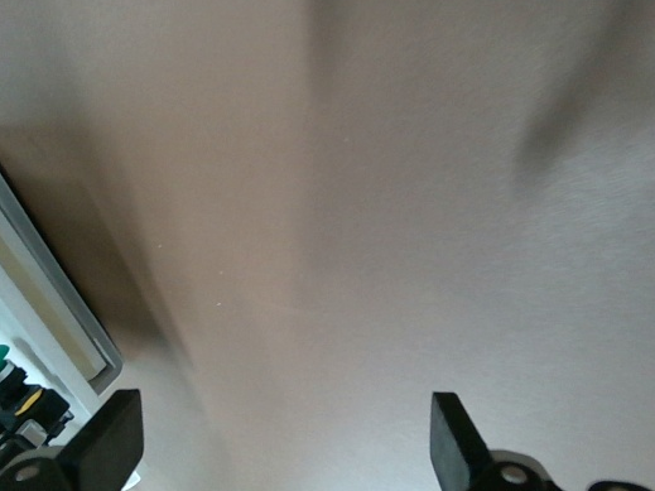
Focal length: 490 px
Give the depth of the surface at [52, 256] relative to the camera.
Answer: roughly 45.7 cm
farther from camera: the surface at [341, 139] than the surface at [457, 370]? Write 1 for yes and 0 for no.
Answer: 0
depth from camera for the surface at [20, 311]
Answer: roughly 37.6 cm
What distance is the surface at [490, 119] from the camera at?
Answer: roughly 17.4 cm
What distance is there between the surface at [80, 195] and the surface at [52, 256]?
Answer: roughly 12.5 cm
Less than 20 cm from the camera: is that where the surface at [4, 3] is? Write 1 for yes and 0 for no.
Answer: 0
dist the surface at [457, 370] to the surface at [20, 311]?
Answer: roughly 33.0 cm
